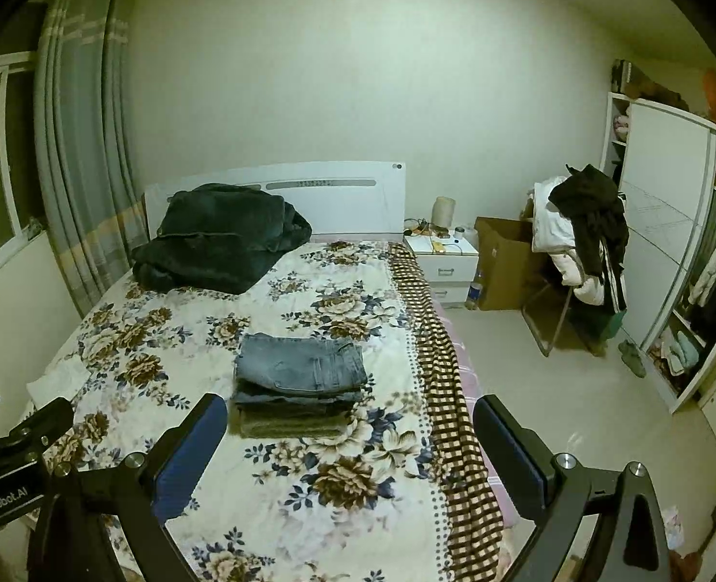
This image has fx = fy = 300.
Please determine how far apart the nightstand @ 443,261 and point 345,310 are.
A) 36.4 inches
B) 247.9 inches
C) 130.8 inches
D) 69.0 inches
A) 36.4 inches
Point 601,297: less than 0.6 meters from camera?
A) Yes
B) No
B) No
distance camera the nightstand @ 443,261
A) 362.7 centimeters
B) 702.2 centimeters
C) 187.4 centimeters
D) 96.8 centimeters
C) 187.4 centimeters
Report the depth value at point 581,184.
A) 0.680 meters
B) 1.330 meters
B) 1.330 meters
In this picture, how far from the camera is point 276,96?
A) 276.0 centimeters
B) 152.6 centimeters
B) 152.6 centimeters
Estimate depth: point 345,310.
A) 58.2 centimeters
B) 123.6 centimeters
B) 123.6 centimeters
